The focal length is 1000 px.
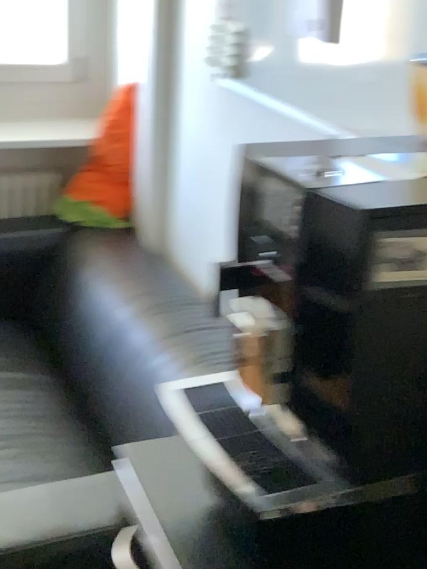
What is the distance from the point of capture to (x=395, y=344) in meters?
1.11

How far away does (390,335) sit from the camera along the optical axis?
3.64 ft

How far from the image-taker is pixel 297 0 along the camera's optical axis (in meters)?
1.96

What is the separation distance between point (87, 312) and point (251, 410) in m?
1.53

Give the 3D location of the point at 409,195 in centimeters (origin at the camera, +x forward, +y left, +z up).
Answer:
(105, -21, 9)

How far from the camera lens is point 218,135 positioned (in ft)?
8.10

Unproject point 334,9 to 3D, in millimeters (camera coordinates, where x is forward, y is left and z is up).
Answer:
(1830, -228, 518)

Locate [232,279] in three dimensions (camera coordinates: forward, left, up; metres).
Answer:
(1.17, -0.02, 0.01)

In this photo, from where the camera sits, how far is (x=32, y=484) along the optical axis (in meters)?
1.93

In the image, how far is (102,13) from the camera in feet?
11.5

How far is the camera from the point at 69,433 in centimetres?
252

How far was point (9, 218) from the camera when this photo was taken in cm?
343

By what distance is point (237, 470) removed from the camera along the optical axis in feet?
3.91
